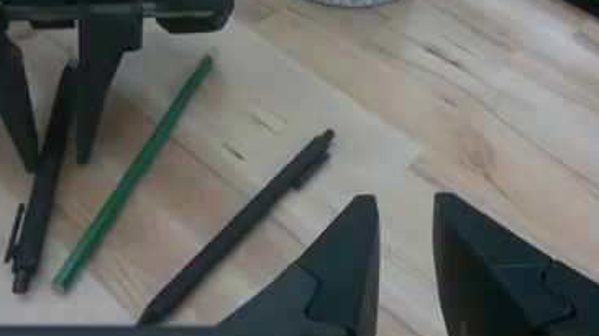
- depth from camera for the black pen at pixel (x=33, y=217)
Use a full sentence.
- The z-distance from the camera to the black pen at pixel (x=33, y=217) is 0.249 m.
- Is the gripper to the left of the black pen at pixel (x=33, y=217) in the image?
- no
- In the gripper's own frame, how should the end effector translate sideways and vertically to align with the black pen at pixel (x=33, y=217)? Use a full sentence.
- It's 0.162 m to the left and 0.075 m down in the gripper's frame.
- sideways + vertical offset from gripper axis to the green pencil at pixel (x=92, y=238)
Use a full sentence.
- For a straight-on approach to the green pencil at pixel (x=92, y=238), shift the end effector 0.135 m to the left and 0.085 m down.
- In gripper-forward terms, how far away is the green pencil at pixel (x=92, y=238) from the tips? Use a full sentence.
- Measured along the approach axis, the fingertips are short of the green pencil at pixel (x=92, y=238) by 0.119 m.
